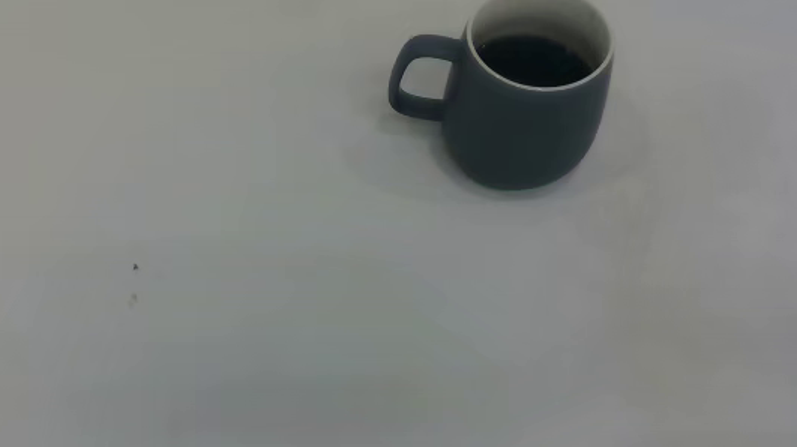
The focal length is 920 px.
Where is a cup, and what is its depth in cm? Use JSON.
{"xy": [527, 104], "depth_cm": 50.3}
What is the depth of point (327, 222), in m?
0.574
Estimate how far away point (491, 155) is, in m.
0.548
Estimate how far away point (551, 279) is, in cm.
55.1
